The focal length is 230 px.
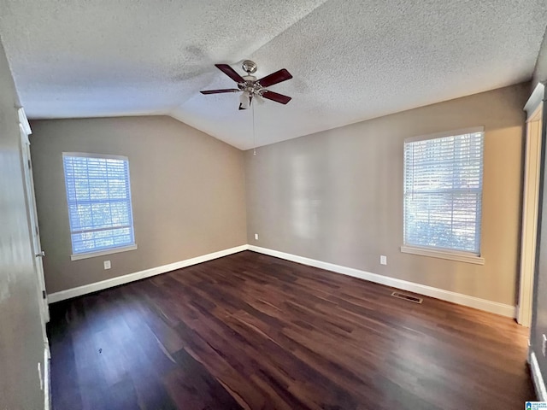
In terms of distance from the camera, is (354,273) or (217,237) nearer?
(354,273)

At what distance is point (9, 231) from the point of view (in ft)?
3.67

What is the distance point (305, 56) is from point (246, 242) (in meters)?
4.29

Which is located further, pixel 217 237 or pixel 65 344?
pixel 217 237

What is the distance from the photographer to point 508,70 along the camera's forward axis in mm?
2135

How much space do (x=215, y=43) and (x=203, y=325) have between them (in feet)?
9.14

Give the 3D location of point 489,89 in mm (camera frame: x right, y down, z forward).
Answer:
(2297, -1232, 2486)

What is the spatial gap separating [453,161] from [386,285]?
6.18 feet

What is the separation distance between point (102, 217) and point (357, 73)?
404 centimetres

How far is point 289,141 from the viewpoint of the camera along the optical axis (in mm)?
4551

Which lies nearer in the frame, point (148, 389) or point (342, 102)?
point (148, 389)

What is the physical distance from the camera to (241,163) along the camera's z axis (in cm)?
550

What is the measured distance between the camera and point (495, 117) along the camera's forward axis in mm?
2492

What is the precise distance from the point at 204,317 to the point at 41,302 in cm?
160

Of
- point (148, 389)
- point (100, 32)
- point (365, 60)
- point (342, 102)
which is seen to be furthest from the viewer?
point (342, 102)

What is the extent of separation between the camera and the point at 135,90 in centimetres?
263

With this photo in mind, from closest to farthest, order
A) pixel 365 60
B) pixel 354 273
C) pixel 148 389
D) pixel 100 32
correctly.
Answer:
pixel 100 32, pixel 148 389, pixel 365 60, pixel 354 273

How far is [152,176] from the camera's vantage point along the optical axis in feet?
13.4

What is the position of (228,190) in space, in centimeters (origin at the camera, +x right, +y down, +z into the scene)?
(-101, -32, 526)

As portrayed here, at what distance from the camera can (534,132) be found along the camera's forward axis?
2.23 m

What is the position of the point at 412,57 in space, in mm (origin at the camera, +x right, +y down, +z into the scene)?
(1233, -1309, 2074)

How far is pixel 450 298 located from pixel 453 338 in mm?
818

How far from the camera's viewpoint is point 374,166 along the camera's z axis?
3.44 metres
